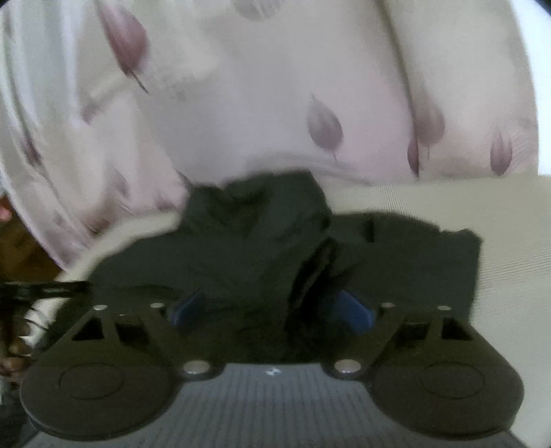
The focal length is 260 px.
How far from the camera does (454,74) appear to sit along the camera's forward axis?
0.211 meters

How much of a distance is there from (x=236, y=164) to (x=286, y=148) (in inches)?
3.61

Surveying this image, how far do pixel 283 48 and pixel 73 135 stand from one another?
53.0cm

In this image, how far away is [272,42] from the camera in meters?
0.278

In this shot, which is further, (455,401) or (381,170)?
(381,170)

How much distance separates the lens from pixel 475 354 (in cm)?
4.9

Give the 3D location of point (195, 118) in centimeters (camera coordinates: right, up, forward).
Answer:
(-13.0, 18.4, 36.3)

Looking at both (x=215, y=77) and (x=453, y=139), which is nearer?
(x=453, y=139)

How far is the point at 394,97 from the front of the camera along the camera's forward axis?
0.287 meters

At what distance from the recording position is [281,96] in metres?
0.330

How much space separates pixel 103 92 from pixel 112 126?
82mm

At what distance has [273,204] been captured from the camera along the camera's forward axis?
0.298m

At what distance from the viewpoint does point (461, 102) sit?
0.233 m

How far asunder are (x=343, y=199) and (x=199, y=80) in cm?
28.4

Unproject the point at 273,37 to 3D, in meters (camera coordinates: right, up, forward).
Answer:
(-0.004, 0.269, 0.273)

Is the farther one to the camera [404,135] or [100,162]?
[100,162]

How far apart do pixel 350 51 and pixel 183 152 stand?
12.33 inches

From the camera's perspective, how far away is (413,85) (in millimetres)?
248

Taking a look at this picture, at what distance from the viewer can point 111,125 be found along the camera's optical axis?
424 millimetres

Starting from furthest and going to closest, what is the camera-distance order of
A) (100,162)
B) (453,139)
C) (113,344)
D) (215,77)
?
(100,162) > (215,77) > (453,139) > (113,344)

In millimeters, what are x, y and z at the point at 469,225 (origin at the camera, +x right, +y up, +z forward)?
(237, 10, 246)

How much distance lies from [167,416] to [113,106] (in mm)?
562

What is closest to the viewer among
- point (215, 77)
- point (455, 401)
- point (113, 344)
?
point (455, 401)
